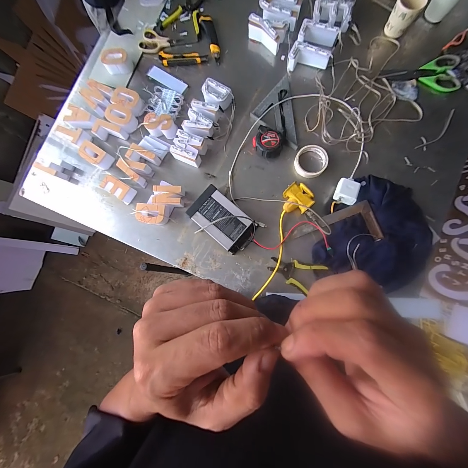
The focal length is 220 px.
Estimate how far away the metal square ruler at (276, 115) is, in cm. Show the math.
Edge pixels: (285, 74), (295, 150)
Physical span across the line of sight ~ 23.0 cm
Apparent span = sqrt((295 - 285)**2 + (150 - 74)**2) = 77 px
Depth = focal length * physical span / apparent span = 220 * 23.0 / 77 = 65.7 cm
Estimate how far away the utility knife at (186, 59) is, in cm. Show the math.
Edge pixels: (159, 58), (208, 60)
Physical span across the line of sight ~ 15.7 cm
Apparent span = sqrt((208 - 159)**2 + (60 - 58)**2) = 49 px
Depth = focal length * physical span / apparent span = 220 * 15.7 / 49 = 70.5 cm
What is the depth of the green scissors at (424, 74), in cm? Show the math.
Edge pixels: (379, 76), (453, 74)
Physical span across the line of sight ~ 22.0 cm
Apparent span = sqrt((453 - 379)**2 + (76 - 74)**2) = 74 px
Depth = focal length * physical span / apparent span = 220 * 22.0 / 74 = 65.4 cm
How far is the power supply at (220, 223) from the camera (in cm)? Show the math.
Edge pixels: (197, 198), (248, 242)
Physical span across the line of sight ~ 18.8 cm
Apparent span = sqrt((248 - 197)**2 + (242 - 198)**2) = 67 px
Depth = focal length * physical span / apparent span = 220 * 18.8 / 67 = 61.7 cm
